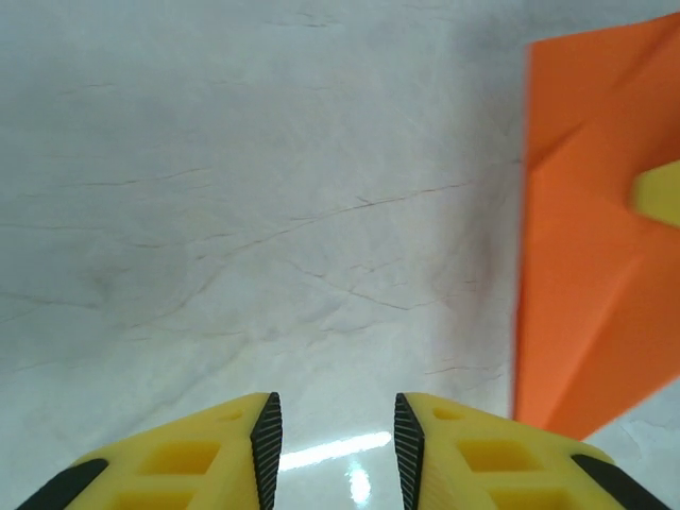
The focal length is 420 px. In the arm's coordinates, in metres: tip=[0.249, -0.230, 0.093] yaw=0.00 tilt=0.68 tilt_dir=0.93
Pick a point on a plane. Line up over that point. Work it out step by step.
Plane: at (590, 267)
Spot straight below the gripper: (249, 361)
Offset right in the image: about 0.118 m
Offset up in the image: about 0.036 m
Image right, in the arm's axes = (cos(yaw), sin(yaw)) = (cos(0.00), sin(0.00)) = (1.000, 0.000)
Image up, in the arm's axes = (-sin(yaw), cos(yaw)) = (0.000, 1.000)
Move = offset right * image right + offset up * image up = 0.118 * (1.000, 0.000) + 0.036 * (0.000, 1.000) = (0.118, 0.036) m
Goal = tip + move = (0.249, -0.230) + (0.118, 0.036) = (0.367, -0.194) m
Distance to move = sqrt(0.118^2 + 0.036^2) = 0.123 m
Lined up before moving (within 0.02 m)? 0.123 >= 0.02, so no
